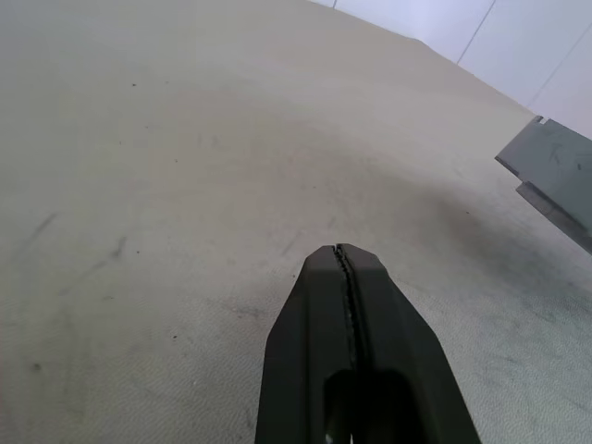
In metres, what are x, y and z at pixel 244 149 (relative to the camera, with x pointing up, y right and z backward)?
(0.038, -0.028, -0.189)

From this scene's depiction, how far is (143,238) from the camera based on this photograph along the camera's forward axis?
125mm

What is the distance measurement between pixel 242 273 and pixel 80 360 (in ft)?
0.18

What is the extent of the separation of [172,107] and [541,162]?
0.18 metres

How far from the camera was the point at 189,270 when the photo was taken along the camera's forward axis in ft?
0.40

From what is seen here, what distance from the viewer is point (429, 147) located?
28.4cm

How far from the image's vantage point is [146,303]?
4.23 inches

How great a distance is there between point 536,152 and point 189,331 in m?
0.16

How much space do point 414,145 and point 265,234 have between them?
6.90 inches

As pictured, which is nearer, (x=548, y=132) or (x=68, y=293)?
(x=68, y=293)

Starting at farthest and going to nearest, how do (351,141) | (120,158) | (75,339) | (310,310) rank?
(351,141)
(120,158)
(75,339)
(310,310)

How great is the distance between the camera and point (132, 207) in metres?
0.13

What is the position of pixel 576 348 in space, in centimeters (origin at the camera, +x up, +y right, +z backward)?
(-5.4, 11.9, -15.6)

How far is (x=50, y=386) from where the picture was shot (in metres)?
0.09

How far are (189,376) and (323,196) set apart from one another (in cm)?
10.8

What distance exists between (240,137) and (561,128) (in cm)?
14.7

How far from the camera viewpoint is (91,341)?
0.10 m

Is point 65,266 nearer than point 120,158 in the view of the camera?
Yes

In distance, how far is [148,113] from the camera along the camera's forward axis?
18.6 cm

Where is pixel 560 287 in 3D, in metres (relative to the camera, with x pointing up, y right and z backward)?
(-0.034, 0.137, -0.191)

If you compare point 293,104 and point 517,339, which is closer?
point 517,339

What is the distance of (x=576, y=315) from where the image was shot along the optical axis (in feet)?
0.58

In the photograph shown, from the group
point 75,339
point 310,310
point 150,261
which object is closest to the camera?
point 310,310
